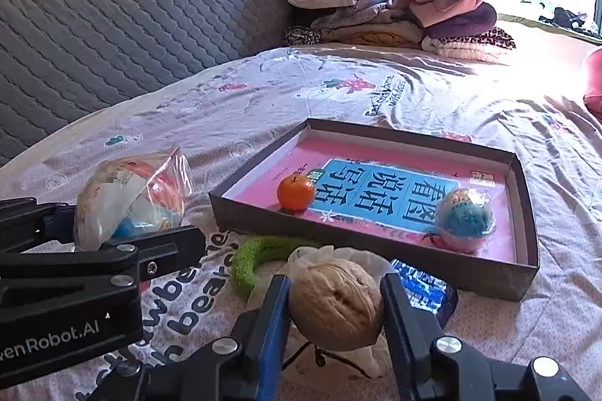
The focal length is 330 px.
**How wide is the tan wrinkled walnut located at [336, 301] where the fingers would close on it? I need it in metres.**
0.030 m

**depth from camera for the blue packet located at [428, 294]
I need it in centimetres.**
20.8 cm

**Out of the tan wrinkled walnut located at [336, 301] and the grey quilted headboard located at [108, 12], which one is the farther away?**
The grey quilted headboard

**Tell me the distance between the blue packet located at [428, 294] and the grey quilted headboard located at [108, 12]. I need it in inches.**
36.1 in

